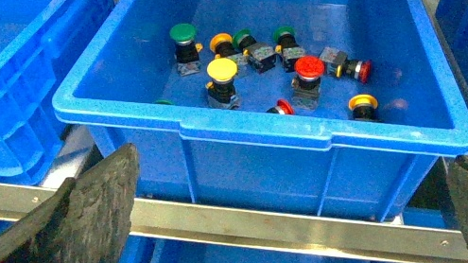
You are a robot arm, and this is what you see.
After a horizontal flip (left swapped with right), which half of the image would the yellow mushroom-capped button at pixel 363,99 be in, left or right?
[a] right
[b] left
b
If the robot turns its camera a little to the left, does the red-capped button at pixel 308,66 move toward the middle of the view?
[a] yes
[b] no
b
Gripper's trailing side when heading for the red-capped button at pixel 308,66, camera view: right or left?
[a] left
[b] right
a
